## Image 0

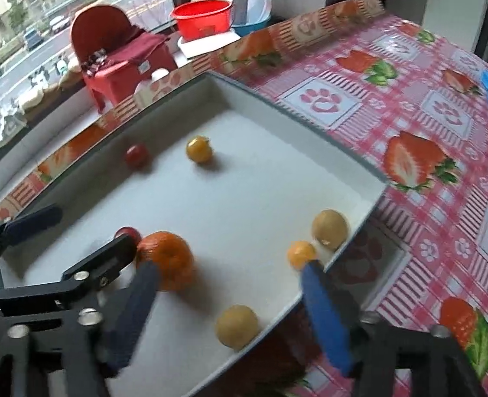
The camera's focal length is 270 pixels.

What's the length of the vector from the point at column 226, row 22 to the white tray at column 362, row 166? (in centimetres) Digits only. 140.6
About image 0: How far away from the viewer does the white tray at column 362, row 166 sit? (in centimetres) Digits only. 18.7
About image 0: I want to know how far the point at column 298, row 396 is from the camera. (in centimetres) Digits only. 13.6
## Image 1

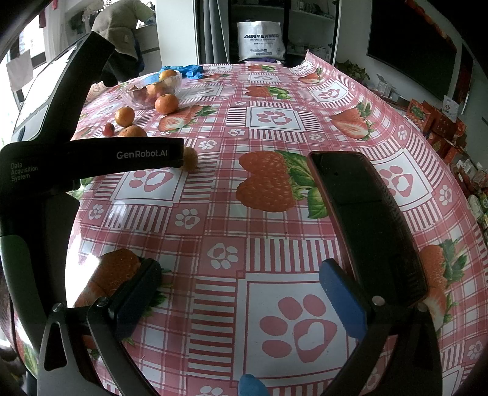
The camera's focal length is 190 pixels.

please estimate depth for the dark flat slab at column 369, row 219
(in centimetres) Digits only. 12.3
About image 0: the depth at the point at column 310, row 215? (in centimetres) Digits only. 20.1
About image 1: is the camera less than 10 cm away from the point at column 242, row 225 no
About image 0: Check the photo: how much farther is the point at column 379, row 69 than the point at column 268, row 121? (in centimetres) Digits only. 6.8
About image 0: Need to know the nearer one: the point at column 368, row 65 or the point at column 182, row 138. point at column 182, row 138
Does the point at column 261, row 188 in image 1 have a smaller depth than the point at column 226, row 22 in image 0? yes
